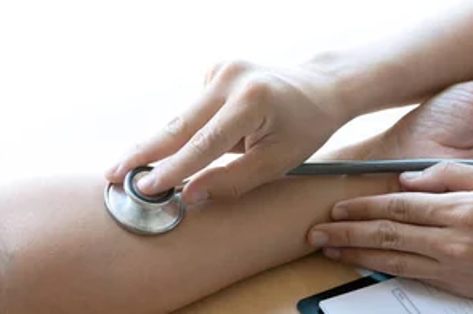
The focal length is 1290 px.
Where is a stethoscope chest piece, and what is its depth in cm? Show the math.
Pixel: (143, 207)
Opposite edges: (106, 193), (180, 220)
Size in pixels = sqrt((180 - 106)**2 + (220 - 193)**2) = 79 px
True size ~ 4.8 cm
Distance from the camera = focal length * true size / size in pixels = 1290 * 4.8 / 79 = 78.4 cm
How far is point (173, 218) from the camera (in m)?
0.800
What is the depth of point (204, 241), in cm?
80.2
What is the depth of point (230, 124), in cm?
78.2
